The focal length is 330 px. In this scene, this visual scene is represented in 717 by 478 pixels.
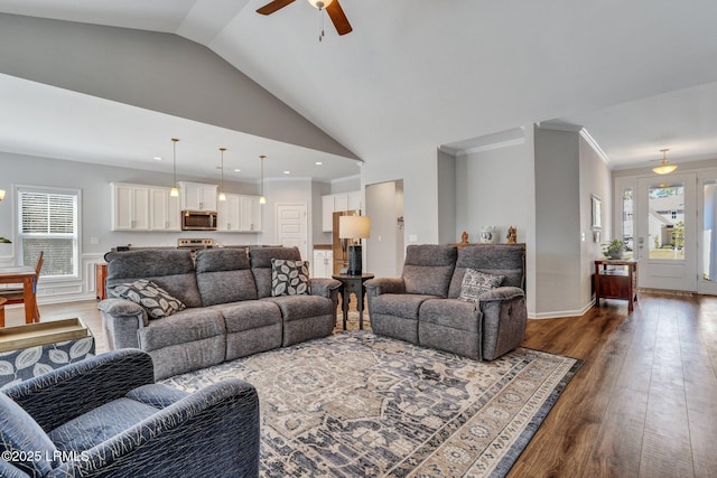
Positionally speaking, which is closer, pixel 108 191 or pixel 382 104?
pixel 382 104

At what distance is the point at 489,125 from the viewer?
15.0 feet

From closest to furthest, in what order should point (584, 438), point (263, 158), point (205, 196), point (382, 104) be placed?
1. point (584, 438)
2. point (382, 104)
3. point (263, 158)
4. point (205, 196)

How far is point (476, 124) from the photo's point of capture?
15.1ft

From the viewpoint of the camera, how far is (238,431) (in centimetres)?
108

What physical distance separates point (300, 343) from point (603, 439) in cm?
251

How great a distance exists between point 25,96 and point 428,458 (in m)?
4.94

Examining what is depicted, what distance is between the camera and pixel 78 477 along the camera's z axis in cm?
74

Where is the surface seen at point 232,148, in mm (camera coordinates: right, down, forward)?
(-2052, -1477, 5414)

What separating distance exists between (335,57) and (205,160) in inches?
136

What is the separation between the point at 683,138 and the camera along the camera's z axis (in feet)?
16.9

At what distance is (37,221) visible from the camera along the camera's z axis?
18.6ft

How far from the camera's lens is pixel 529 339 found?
3572 mm

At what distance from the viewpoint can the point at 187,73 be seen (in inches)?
162

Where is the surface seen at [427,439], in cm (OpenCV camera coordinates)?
(38, 110, 182)

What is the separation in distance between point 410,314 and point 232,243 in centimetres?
583

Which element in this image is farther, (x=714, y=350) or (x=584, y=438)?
(x=714, y=350)

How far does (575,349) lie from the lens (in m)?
3.23

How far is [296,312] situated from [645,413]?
9.05 ft

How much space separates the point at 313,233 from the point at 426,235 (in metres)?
3.29

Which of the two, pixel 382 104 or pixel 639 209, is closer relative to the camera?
pixel 382 104

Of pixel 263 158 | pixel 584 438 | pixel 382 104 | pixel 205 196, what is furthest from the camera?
pixel 205 196

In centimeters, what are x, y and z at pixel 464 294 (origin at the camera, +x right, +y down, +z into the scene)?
(107, 57, 336)
